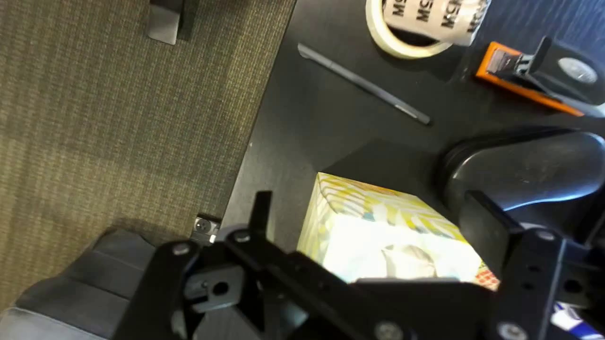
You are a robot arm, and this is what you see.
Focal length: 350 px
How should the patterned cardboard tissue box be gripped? Gently, by opposite sides, without crushing it.
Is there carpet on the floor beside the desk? Yes, there is brownish carpet beside the desk.
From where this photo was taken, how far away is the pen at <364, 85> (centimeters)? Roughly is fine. Around 35 centimeters.
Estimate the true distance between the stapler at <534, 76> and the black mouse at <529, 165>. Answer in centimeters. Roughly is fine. Around 9 centimeters.
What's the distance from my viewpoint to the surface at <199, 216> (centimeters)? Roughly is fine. Around 114 centimeters.
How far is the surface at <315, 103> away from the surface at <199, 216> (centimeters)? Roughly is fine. Around 89 centimeters.
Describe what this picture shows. A robot gripper is over a dark desk holding a patterned box, a thin grey stick-like item, a roll of tape, an orange and black stapler and a dark rounded object, with brown carpet to the left.
